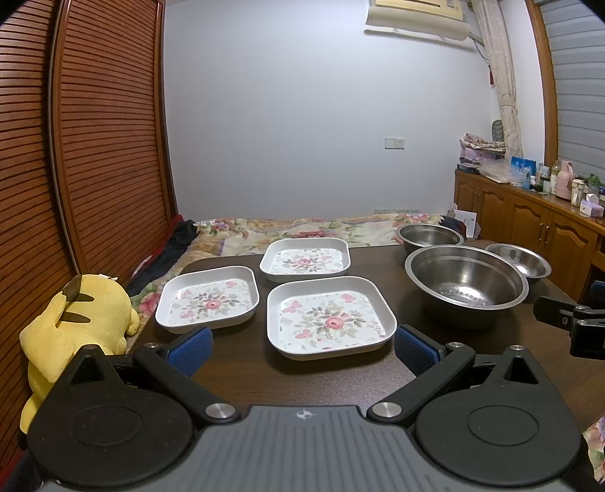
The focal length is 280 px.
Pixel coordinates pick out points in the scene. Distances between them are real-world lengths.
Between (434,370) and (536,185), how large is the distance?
1.993m

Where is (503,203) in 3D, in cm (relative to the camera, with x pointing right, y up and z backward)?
(132.7, 30.4, -151.5)

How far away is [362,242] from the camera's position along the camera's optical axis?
1.291 metres

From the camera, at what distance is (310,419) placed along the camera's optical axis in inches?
2.18

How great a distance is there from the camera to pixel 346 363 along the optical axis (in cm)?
27.8

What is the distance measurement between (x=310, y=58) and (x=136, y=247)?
185.0 cm

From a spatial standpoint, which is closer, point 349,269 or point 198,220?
point 349,269

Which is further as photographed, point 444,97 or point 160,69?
point 444,97

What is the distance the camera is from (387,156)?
84.65 inches

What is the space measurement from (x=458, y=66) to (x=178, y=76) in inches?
93.16

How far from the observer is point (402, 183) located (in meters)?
2.225

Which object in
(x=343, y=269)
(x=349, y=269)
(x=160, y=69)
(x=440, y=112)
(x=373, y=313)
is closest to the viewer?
(x=373, y=313)

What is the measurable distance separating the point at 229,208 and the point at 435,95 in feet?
6.535

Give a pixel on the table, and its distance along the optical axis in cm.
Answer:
(235,375), 27.0 cm

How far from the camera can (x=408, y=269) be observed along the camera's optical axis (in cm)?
33.8

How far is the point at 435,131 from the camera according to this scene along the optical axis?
205.5 centimetres

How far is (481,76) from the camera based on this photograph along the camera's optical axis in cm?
182.0

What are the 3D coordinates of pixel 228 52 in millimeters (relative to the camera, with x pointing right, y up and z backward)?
(-596, 1557, -1823)
